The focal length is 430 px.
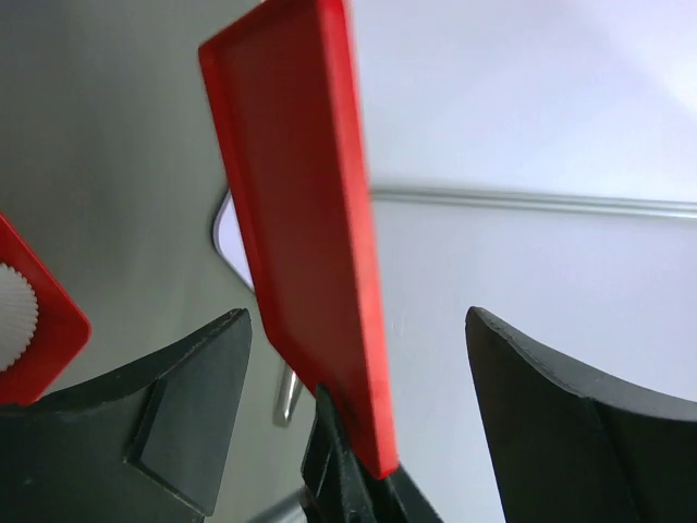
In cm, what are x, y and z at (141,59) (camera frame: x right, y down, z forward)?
(-18.8, -17.8, 37.0)

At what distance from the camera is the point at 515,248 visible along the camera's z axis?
0.990 m

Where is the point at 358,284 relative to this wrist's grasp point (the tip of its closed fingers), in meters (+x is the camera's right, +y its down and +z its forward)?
(0.001, -0.009, 0.035)

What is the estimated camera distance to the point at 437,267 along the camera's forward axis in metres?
1.029

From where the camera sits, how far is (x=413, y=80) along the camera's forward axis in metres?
0.660

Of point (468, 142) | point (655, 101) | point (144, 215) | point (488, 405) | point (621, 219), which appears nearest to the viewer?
point (488, 405)

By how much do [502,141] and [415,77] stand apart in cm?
23.3

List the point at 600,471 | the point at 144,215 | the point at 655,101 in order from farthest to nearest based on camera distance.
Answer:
1. the point at 655,101
2. the point at 144,215
3. the point at 600,471

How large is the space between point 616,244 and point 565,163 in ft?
0.811

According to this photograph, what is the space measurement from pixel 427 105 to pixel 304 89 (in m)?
0.601

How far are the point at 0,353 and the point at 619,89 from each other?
757 millimetres

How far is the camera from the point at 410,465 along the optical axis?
930mm

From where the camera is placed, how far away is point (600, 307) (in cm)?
91.1

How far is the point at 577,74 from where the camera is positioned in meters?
0.587

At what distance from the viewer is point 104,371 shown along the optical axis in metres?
0.369

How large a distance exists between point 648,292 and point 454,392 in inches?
18.25

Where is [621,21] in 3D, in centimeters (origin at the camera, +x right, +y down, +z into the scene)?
(31.1, -28.0, 48.9)

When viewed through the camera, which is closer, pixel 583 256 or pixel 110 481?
pixel 110 481

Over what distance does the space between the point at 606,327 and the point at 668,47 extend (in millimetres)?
574

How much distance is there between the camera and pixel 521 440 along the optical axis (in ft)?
0.319

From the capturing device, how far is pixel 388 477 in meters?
0.260

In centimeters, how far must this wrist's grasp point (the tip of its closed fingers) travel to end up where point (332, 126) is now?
7.1

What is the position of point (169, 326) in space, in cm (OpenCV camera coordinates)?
(-19.2, 6.7, 44.1)

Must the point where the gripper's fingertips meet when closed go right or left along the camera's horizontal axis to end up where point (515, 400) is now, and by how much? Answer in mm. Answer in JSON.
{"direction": "right", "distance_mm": 37}

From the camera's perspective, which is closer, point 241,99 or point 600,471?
point 600,471

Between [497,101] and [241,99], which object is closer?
[241,99]

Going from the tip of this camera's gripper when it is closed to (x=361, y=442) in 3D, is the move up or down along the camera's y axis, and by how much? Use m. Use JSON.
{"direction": "down", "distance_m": 0.085}
